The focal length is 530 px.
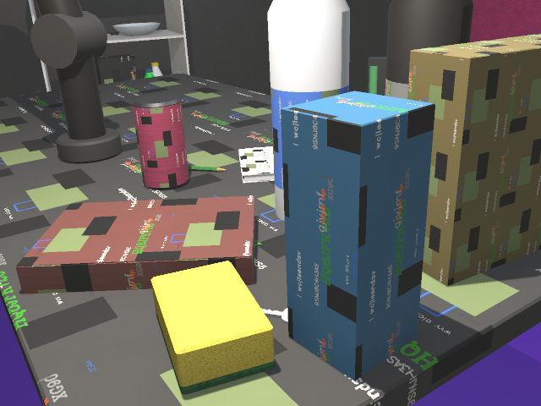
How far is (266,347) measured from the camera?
0.380 meters

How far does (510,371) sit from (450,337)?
4.467 feet

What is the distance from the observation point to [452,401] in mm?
1484

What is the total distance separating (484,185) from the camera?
46.2 cm

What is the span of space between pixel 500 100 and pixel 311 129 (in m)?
0.195

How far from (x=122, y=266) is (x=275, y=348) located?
0.562 feet

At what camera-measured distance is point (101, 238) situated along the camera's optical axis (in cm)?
53.9

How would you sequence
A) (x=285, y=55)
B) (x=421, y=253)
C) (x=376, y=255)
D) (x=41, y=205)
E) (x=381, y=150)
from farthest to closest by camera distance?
(x=41, y=205), (x=285, y=55), (x=421, y=253), (x=376, y=255), (x=381, y=150)

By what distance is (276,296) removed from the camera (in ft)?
1.577

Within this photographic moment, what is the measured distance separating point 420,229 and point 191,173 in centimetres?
48.5

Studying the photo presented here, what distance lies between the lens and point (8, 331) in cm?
187.6

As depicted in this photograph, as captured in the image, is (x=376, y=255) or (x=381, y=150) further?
(x=376, y=255)

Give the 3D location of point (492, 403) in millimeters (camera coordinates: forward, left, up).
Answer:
(1472, -617, -556)

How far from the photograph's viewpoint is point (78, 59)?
2.685ft

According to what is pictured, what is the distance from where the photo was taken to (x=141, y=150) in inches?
28.57

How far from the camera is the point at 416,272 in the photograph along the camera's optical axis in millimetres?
389

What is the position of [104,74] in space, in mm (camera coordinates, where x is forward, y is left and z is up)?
(2115, 664, 512)

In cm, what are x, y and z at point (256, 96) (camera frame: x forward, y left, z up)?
(131.0, 3.5, 26.3)

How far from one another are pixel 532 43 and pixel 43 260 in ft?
1.594

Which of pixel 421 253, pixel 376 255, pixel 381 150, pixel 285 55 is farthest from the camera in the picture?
pixel 285 55

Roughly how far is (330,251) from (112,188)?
0.486m

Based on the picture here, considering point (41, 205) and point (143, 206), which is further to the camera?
point (41, 205)
